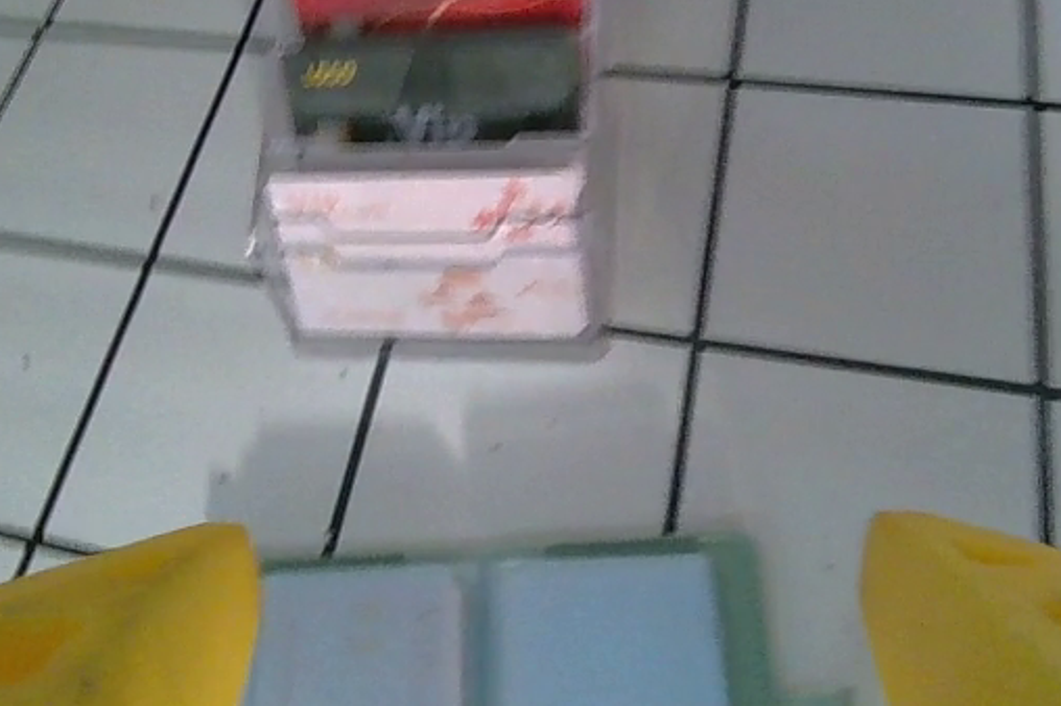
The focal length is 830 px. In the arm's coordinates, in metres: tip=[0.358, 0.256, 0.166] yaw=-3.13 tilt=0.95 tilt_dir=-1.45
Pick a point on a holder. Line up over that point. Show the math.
Holder: pixel (592, 638)
Going straight down, the gripper lands at: (635, 634)
Error right in the picture ≈ -0.011 m
Error up in the picture ≈ -0.001 m
Picture right, in the arm's axes = (cos(yaw), sin(yaw)) = (cos(-3.13), sin(-3.13)) = (-1.000, -0.012)
Picture up, in the arm's axes = (-sin(yaw), cos(yaw)) = (0.012, -1.000)
Move = error right · picture right + error up · picture up = -0.011 · (-1.000, -0.012) + (-0.001) · (0.012, -1.000) = (0.011, 0.001) m
Target = tip + move = (0.358, 0.256) + (0.011, 0.001) = (0.369, 0.257) m
Length of the move = √(0.011² + 0.001²) = 0.011 m
Lined up to begin with (within 0.02 m)? 0.011 < 0.02, so yes
